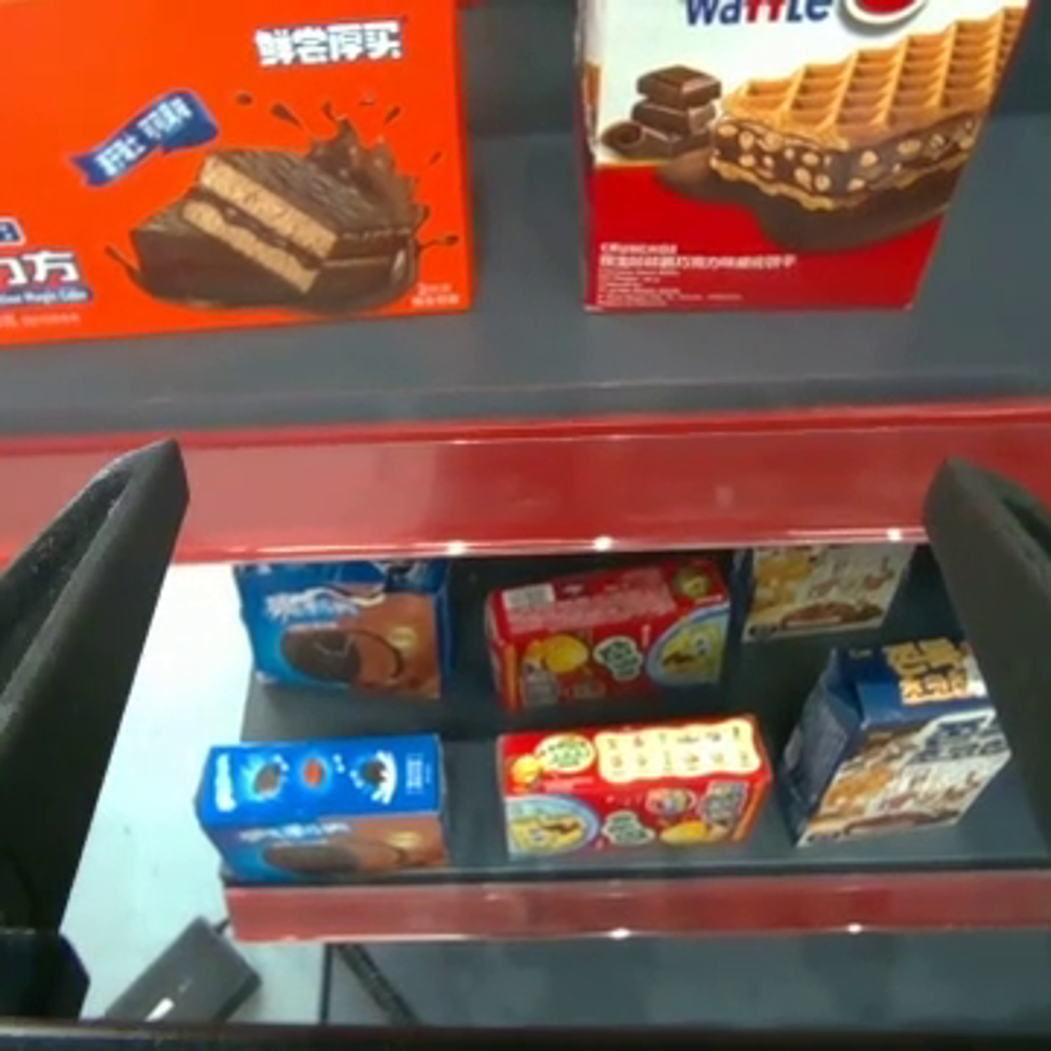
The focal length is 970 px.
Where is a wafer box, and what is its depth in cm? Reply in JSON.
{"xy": [780, 112], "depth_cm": 22.7}
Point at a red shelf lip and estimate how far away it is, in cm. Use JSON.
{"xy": [999, 900], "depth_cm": 53.1}
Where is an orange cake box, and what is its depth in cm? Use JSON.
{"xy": [112, 164], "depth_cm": 23.2}
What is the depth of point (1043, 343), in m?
0.26
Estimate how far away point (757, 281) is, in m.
0.26
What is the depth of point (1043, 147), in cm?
32.6
